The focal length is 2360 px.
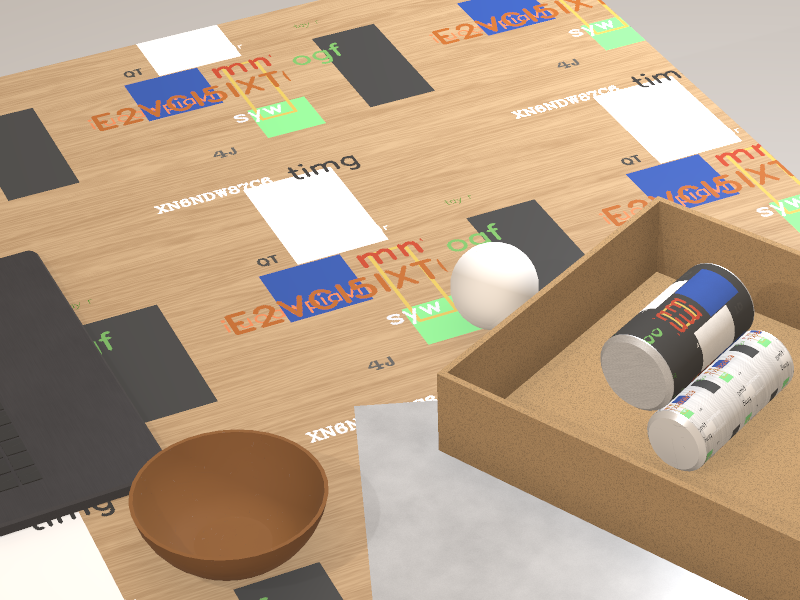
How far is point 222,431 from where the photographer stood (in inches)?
69.54

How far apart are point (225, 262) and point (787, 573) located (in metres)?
0.620

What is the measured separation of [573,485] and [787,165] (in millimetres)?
1779

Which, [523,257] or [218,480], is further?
[523,257]

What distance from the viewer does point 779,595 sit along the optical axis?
1654 millimetres

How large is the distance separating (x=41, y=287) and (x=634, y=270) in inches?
19.67

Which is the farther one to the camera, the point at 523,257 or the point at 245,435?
the point at 523,257

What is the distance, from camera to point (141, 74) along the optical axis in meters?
2.300

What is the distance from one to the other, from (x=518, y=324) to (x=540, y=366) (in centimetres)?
6.7

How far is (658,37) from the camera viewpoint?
374.3 cm

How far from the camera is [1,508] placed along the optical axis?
1764mm

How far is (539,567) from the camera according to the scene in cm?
171.1

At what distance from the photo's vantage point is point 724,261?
1945mm

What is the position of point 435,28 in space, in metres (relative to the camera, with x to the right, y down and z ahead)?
(0.035, -0.271, 2.356)

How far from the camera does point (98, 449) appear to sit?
5.961ft

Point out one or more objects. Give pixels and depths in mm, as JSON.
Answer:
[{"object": "can", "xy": [677, 336], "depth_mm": 1764}]

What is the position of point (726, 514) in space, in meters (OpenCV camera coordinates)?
(0.228, 0.150, 1.649)
